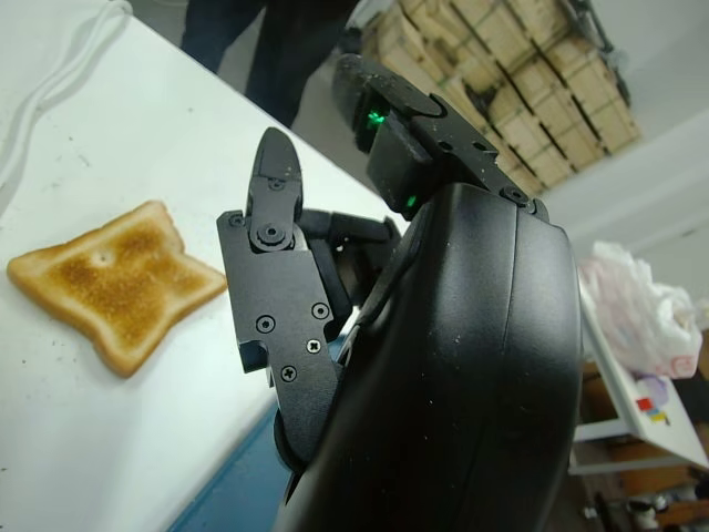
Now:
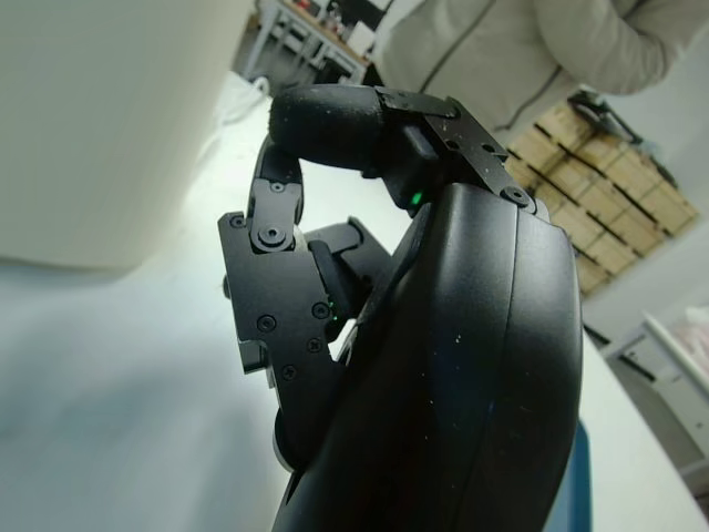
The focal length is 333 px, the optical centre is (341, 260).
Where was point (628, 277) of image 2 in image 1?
[559, 190]
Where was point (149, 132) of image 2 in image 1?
out of view
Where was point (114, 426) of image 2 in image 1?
out of view
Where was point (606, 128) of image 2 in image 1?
[581, 29]
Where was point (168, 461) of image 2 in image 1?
out of view
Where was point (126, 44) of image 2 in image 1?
out of view
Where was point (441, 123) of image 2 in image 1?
on the gripper
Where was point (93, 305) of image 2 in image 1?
out of view
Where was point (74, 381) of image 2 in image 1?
out of view
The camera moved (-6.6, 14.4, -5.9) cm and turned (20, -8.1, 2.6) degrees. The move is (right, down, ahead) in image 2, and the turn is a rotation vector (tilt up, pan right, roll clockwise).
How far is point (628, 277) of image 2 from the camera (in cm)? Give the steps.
In image 1: (559, 190)
Lens distortion: small
Without the rotation = (559, 190) rotated by (-20, 8.1, -2.6) degrees = (628, 295)
Parallax in y = 295 − 277 = 18 px
Pixels from centre = 295 − 260 = 35 px
Depth = (focal length × move down − pixels from centre × move ahead) ÷ parallax = (333 × 14.4 − 35 × (-5.9)) ÷ 18 = (4795.2 − (-206.5)) ÷ 18 = 5001.7 ÷ 18 = 277.9 cm
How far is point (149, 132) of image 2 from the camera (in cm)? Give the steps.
In image 1: out of view, so can't triangulate
Estimated depth ≈ 12.1 cm
